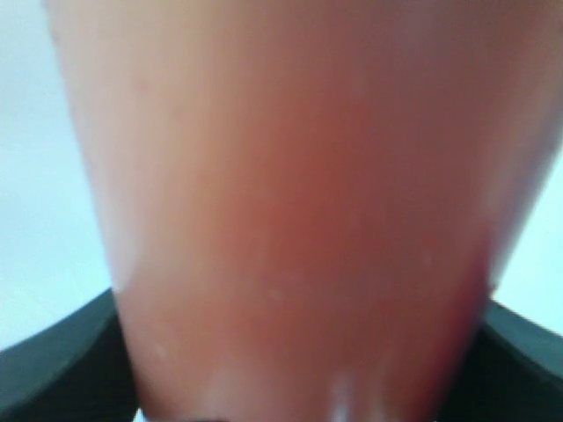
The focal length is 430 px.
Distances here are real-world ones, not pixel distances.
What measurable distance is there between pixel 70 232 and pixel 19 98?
0.136 meters

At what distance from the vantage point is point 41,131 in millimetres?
422

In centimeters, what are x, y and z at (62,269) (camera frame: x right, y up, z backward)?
(-21.1, -7.5, -42.3)

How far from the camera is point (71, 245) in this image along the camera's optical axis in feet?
1.404

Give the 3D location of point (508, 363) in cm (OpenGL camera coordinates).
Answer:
(3.9, -2.9, -7.4)

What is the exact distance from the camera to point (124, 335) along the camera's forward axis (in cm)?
8.7

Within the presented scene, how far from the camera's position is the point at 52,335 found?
0.257ft

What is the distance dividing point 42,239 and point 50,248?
0.011 meters

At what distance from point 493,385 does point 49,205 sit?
1.417 feet

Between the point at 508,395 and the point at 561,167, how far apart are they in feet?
0.617

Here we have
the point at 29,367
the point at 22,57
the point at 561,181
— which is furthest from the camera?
the point at 22,57

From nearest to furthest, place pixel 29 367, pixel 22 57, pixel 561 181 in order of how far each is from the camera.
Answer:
pixel 29 367
pixel 561 181
pixel 22 57

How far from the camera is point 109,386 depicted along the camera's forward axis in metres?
0.082

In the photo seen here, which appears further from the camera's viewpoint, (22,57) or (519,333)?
(22,57)

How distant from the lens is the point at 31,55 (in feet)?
1.384

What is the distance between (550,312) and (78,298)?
394 mm

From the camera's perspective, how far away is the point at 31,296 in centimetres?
41.0

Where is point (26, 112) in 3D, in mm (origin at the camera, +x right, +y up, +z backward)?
(-242, 76, -418)

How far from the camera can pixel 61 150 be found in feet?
1.408

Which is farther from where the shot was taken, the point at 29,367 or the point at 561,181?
the point at 561,181

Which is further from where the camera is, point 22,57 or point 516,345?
point 22,57

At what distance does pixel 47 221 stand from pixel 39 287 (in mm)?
63

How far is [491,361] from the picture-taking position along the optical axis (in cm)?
7.9
